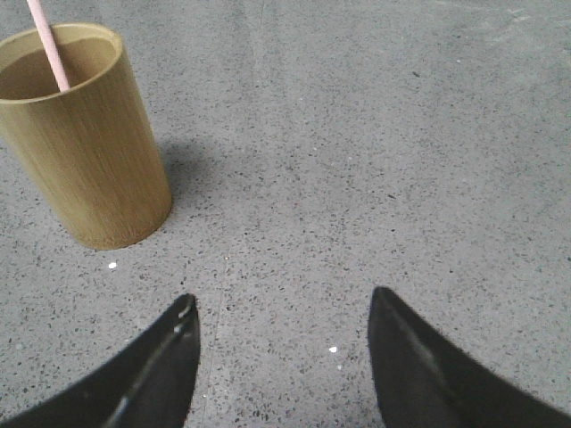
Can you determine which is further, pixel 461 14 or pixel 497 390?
pixel 461 14

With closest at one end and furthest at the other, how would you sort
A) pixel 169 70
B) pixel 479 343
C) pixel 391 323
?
1. pixel 391 323
2. pixel 479 343
3. pixel 169 70

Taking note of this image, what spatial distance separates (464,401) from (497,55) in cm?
49.0

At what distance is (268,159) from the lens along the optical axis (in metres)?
0.375

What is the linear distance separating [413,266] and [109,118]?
0.702 ft

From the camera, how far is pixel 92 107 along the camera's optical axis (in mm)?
235

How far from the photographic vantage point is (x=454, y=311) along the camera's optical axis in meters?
0.278

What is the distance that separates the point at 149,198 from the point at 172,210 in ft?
0.113

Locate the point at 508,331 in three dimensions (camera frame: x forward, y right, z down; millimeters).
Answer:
(269, 137, 77)

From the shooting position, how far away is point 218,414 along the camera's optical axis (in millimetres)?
243

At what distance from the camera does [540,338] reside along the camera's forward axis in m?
0.266

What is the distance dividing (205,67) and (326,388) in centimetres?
35.1

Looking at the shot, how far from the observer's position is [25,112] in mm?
221

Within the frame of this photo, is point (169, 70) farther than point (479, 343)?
Yes

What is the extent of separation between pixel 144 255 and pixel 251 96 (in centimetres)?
20.0

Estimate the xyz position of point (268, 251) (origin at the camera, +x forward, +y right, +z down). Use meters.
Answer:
(0.312, -0.010, 0.034)

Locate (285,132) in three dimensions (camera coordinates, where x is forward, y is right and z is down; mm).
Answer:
(398, 3, -65)

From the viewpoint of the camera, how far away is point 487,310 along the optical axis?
0.278 meters

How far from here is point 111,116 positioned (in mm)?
247

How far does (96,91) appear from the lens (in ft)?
0.765

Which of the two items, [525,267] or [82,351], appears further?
[525,267]

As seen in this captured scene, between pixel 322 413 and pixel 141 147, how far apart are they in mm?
191

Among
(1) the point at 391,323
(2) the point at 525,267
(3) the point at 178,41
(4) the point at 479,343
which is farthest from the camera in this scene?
(3) the point at 178,41
